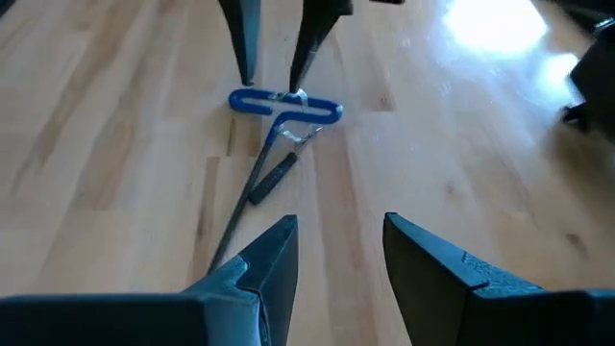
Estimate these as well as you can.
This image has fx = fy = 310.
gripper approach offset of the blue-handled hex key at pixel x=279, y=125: 18.1 cm
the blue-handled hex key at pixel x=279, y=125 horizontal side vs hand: Left
